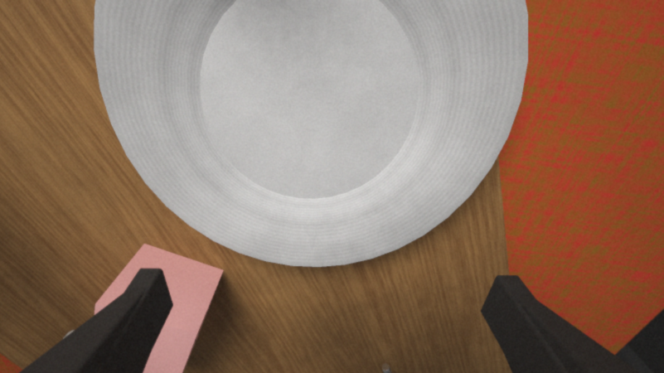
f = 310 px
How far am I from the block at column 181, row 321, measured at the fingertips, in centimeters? 10.5
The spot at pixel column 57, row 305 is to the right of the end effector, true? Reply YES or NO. NO
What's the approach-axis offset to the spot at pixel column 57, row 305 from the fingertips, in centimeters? 8.4
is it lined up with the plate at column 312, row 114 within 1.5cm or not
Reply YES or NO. NO
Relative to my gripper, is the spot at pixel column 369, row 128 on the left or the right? right
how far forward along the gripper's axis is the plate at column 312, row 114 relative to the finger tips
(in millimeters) 74
